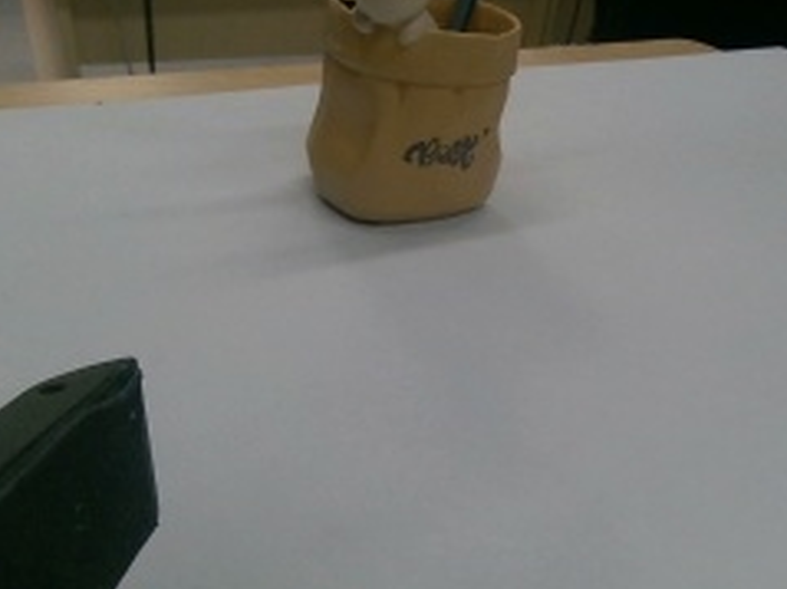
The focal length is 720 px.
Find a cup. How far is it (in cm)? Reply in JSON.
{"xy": [413, 113], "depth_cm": 27.0}
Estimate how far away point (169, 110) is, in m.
0.371
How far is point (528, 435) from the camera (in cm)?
21.1
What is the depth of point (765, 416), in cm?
23.2
